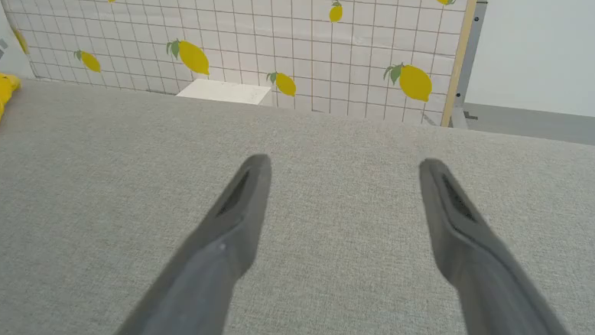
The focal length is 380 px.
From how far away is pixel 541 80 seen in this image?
91.5cm

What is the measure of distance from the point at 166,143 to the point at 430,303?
0.940 ft

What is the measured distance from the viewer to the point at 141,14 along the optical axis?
96.5cm

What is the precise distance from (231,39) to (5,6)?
680mm

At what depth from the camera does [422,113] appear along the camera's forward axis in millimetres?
899

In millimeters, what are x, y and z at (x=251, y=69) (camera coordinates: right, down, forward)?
(-120, -256, 974)

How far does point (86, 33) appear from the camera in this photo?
104.7 centimetres

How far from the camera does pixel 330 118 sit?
1.427 feet

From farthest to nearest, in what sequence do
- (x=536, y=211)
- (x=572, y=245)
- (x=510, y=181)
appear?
(x=510, y=181) > (x=536, y=211) > (x=572, y=245)

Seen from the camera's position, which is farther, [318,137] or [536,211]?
[318,137]

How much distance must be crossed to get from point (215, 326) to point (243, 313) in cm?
17.7

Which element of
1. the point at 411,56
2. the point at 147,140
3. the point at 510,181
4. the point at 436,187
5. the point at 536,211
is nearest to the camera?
the point at 436,187

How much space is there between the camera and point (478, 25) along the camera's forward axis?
0.871 metres

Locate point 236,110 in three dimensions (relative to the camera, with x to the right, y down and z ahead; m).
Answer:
(-0.071, -0.068, 0.449)

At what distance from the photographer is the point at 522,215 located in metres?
0.297

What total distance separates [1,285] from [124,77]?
0.958 m

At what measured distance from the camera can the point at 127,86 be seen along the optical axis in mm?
1123

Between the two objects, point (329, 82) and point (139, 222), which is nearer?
point (139, 222)

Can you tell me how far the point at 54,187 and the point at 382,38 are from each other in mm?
705

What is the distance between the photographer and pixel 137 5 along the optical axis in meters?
0.955

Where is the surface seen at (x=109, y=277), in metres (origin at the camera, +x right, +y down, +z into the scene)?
(-0.123, 0.072, 0.265)

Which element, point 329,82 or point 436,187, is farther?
point 329,82

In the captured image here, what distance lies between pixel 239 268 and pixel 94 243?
0.244 metres
